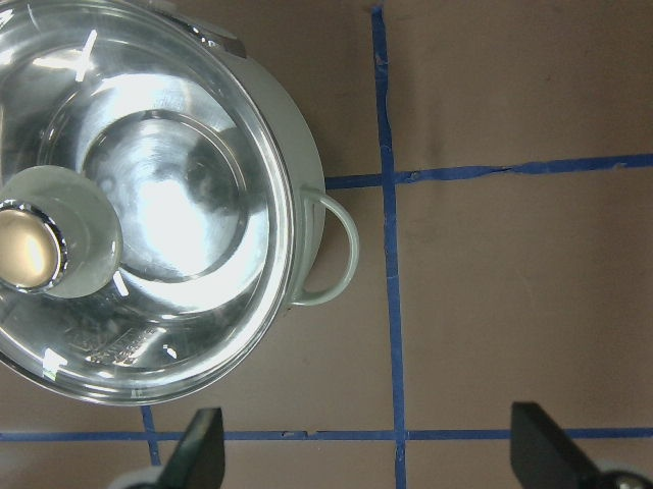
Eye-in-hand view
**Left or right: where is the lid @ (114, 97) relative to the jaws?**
Left.

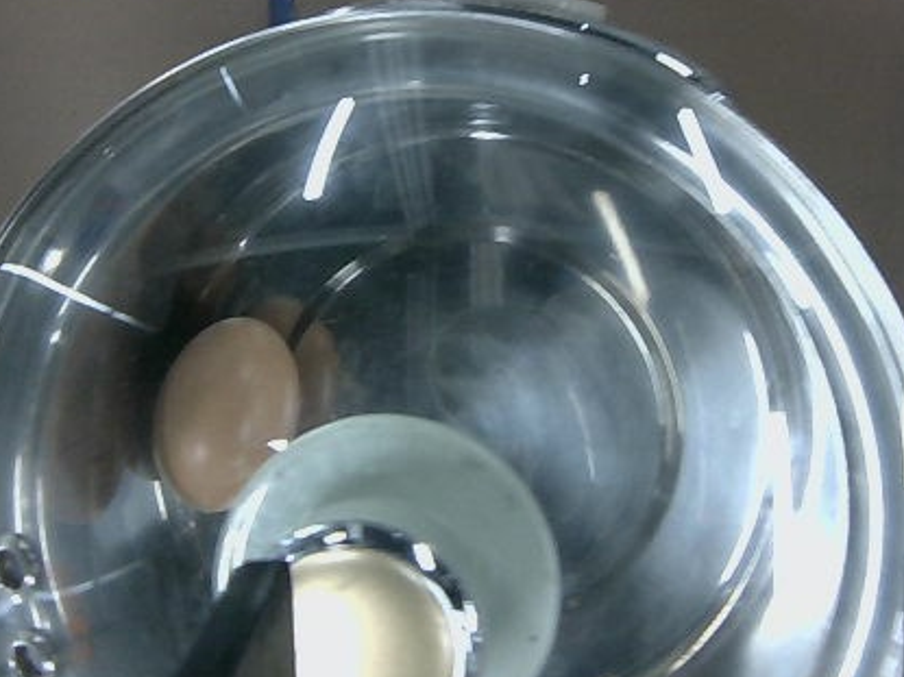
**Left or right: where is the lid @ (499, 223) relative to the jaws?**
Left.

